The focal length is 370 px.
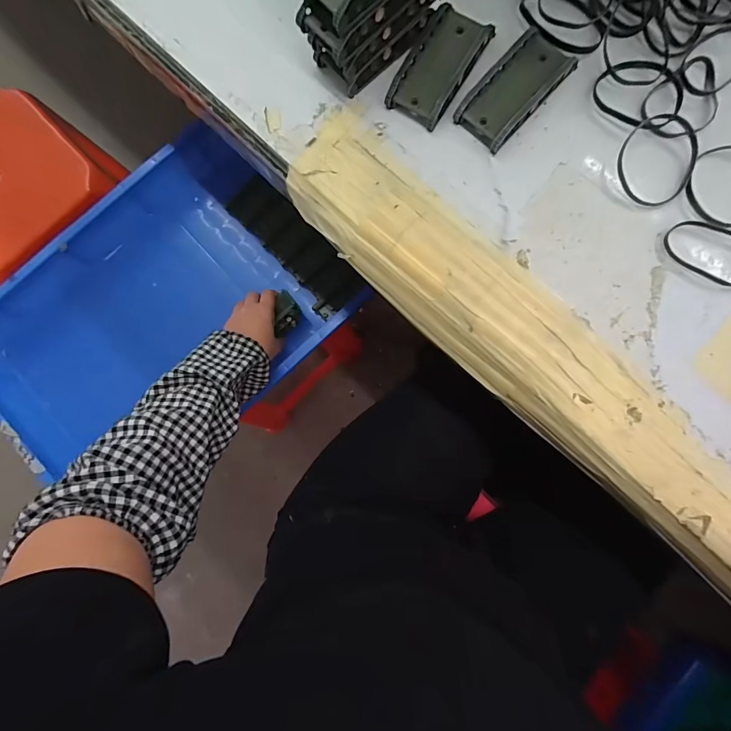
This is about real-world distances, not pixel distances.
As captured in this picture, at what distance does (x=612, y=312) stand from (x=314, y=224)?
23.7 centimetres

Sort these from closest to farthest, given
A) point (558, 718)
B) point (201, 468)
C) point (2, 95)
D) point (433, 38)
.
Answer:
point (558, 718), point (433, 38), point (201, 468), point (2, 95)

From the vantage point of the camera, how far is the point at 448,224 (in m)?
0.276

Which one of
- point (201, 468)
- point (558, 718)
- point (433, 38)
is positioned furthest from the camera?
point (201, 468)

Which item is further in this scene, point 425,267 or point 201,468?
point 201,468

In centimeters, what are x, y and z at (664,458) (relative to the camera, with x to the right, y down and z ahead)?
(20.8, 6.5, 25.9)

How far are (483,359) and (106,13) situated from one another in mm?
437

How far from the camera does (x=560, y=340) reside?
263 mm

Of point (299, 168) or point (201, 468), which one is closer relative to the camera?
point (299, 168)

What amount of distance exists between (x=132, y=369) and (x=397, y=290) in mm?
548

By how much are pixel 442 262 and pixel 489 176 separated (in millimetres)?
81

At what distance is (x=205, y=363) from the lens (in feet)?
1.310

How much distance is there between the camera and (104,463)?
0.304 meters

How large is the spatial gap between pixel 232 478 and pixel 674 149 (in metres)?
1.084

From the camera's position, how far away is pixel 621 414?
262 mm

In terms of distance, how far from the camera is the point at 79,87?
120.2cm

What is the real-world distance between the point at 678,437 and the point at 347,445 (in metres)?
0.321

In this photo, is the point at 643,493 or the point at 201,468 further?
the point at 201,468

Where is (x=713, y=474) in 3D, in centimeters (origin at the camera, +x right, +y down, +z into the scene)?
(23.9, 7.5, 25.6)

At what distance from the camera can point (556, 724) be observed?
0.828 ft

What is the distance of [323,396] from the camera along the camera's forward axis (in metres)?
1.048

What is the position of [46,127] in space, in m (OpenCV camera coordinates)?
(-0.543, -0.404, 0.634)

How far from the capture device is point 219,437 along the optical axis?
40.5cm
